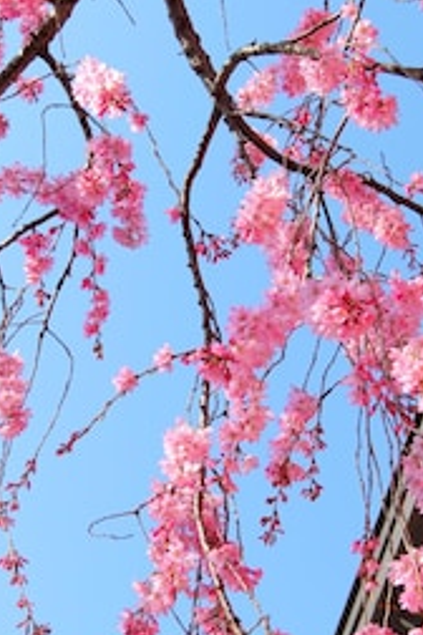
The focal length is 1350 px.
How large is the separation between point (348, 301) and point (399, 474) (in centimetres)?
104

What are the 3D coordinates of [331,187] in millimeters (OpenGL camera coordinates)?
(264, 287, -2988)

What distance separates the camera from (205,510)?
298 cm

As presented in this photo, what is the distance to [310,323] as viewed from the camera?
2649mm

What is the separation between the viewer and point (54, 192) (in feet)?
11.4

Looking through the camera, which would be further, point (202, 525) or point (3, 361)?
point (3, 361)

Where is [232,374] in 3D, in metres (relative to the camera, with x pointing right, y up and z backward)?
(0.04, -0.12, -2.76)

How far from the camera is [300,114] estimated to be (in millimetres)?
3074

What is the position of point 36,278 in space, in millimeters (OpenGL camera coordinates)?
(-496, 111, -3798)

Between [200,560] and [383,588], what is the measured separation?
108 cm

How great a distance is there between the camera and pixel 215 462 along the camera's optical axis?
2912 mm

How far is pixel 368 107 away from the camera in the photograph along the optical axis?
9.64ft

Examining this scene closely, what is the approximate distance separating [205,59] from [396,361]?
94cm

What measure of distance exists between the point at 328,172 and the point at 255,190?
8.6 inches

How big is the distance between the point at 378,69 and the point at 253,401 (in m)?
0.76

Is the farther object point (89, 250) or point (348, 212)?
point (89, 250)

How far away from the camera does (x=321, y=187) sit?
252 centimetres

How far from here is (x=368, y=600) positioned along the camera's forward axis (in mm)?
3989

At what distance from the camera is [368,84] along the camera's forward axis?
2906 millimetres

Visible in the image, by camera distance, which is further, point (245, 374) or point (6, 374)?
point (6, 374)

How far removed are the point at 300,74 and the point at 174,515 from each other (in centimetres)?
127
